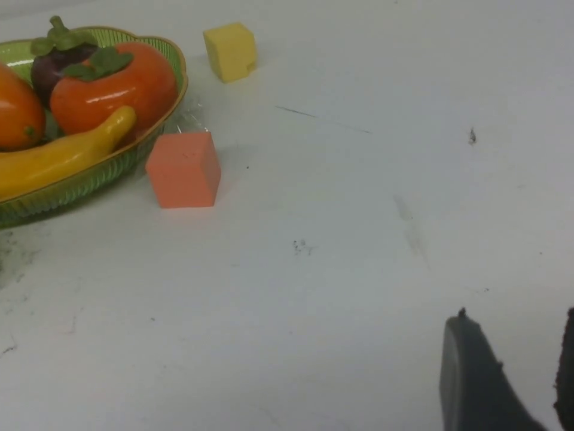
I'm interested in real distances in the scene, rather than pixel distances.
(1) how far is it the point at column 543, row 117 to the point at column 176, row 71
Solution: 28.1 centimeters
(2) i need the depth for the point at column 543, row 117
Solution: 39.6 centimeters
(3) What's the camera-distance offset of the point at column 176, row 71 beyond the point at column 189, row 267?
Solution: 11.1 centimeters
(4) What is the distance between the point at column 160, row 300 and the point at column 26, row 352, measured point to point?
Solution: 7.2 centimeters
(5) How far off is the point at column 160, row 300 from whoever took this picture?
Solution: 30.6 centimeters
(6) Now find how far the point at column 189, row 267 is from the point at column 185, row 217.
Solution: 4.7 centimeters
